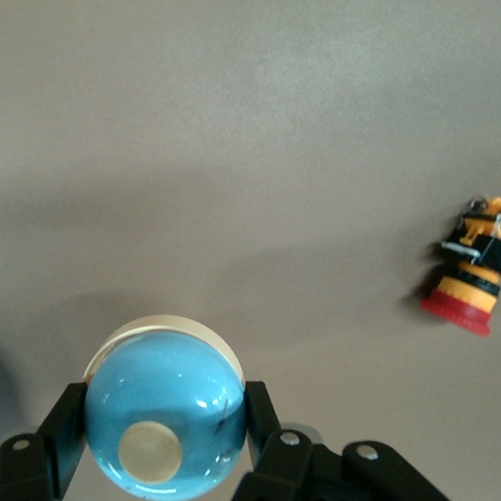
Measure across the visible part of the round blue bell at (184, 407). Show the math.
Actual span ~ 5.3 cm
Edge pixels: (84, 409), (244, 406)
Apparent span = sqrt((244 - 84)**2 + (409 - 406)**2) = 160 px
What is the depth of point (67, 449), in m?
0.13
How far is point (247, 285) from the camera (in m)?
0.25
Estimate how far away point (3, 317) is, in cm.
24.7
